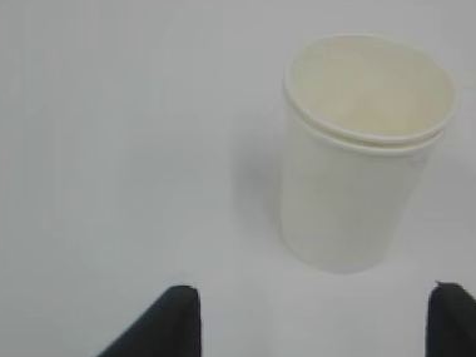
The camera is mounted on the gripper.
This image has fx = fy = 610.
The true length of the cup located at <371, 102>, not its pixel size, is 102 mm.
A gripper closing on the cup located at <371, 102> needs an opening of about 54 mm.
